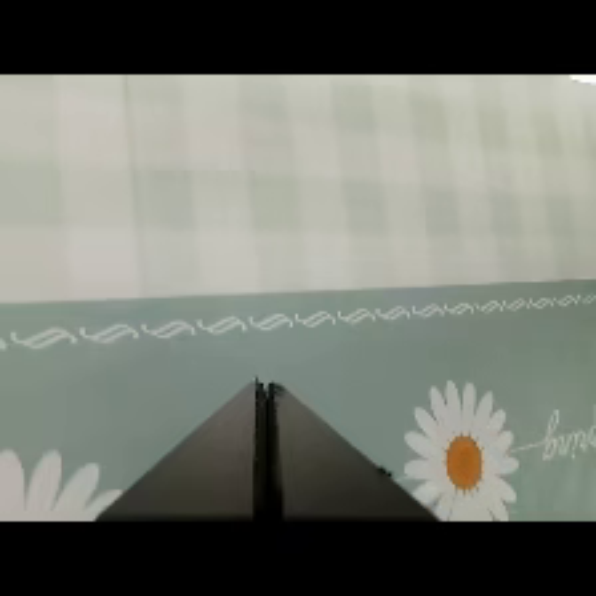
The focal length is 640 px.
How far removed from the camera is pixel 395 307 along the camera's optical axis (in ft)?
1.515

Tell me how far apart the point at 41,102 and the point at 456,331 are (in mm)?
329

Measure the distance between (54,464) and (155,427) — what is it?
0.056 m

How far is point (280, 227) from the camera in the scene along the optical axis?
0.418 meters

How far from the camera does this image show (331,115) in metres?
0.454

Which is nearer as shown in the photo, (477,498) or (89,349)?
(89,349)

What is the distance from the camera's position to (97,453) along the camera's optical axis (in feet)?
1.100

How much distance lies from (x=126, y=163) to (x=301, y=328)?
0.149 meters

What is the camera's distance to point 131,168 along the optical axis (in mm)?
368

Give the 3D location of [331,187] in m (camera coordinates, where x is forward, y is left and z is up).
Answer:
(0.446, -0.037, 0.084)

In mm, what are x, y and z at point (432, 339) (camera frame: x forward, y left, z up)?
(477, -115, -23)

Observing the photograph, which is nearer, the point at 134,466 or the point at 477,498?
the point at 134,466

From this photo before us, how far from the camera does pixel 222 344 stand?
0.384 meters

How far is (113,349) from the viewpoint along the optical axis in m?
0.348

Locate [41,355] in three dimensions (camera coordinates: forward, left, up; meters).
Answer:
(0.328, 0.121, -0.024)

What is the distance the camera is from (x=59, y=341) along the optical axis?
33.4 cm

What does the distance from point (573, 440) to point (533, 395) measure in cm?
6.3

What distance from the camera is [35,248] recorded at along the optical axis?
0.334m

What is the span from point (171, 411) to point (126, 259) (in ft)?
0.293

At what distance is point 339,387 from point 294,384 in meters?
0.036
